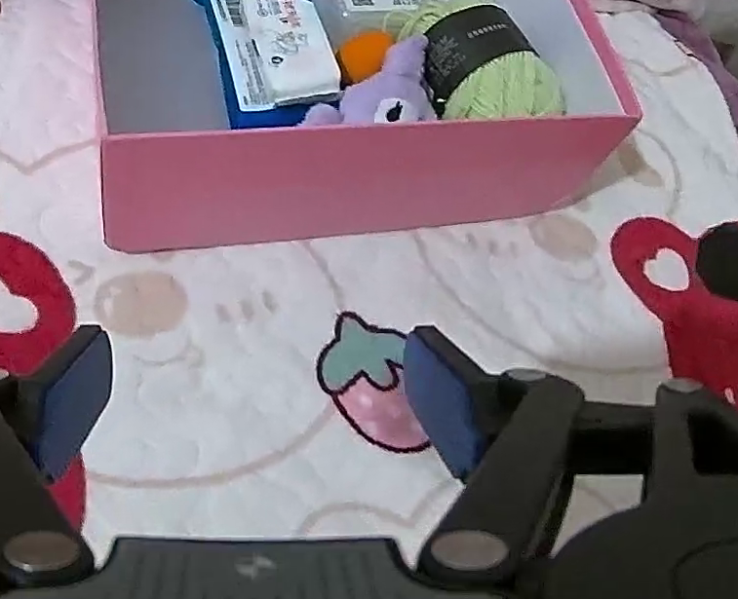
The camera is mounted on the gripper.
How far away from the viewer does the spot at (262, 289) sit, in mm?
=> approximately 393 millimeters
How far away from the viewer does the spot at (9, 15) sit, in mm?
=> approximately 402 millimeters
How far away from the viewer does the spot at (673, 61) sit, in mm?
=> approximately 552 millimeters
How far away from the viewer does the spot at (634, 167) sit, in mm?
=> approximately 500 millimeters
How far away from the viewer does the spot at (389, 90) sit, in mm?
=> approximately 402 millimeters
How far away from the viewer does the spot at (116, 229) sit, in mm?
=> approximately 347 millimeters
